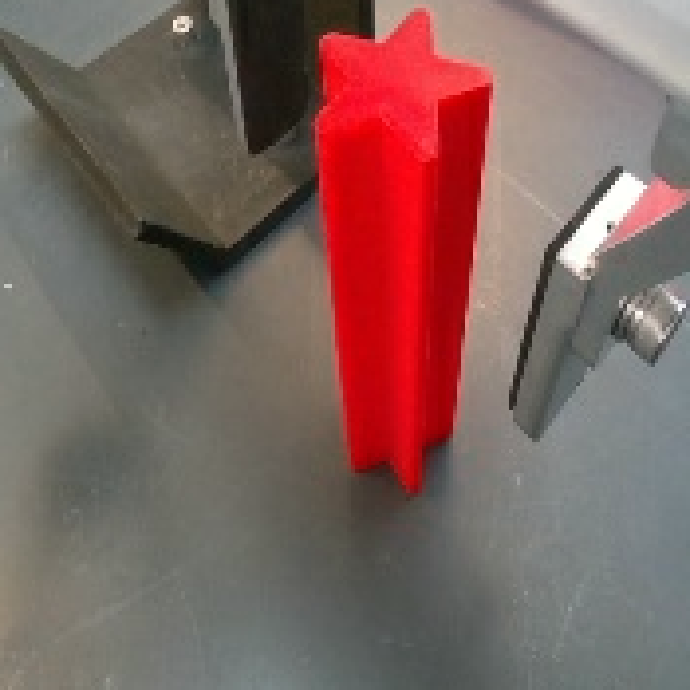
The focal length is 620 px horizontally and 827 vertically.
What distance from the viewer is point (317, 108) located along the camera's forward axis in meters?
0.263

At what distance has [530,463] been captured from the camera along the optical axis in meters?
0.190

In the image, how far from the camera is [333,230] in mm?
129

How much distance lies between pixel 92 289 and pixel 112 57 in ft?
0.331

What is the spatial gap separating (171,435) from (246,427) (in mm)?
25

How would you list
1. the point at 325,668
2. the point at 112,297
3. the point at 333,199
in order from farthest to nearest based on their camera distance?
the point at 112,297
the point at 325,668
the point at 333,199

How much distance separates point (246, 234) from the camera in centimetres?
23.4

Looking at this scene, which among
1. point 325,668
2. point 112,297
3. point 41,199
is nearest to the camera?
point 325,668

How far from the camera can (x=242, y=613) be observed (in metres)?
0.177

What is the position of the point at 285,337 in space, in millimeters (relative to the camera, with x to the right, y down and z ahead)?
(-21, -2, 219)

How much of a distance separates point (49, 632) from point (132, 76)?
0.185m

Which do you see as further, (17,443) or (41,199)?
(41,199)

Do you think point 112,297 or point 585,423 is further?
point 112,297

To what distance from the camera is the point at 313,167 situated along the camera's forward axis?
0.811 ft

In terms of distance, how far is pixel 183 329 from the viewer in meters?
0.224

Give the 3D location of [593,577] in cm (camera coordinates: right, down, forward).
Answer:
(7.1, 5.0, 17.3)

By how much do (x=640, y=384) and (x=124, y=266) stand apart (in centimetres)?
19.0

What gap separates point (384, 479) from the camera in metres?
0.192

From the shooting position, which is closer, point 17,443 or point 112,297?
point 17,443

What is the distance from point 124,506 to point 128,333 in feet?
0.172

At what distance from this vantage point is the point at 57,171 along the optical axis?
267 mm

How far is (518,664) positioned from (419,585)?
31mm

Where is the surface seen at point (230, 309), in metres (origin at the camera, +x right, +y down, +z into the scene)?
(-0.042, -0.010, 0.226)
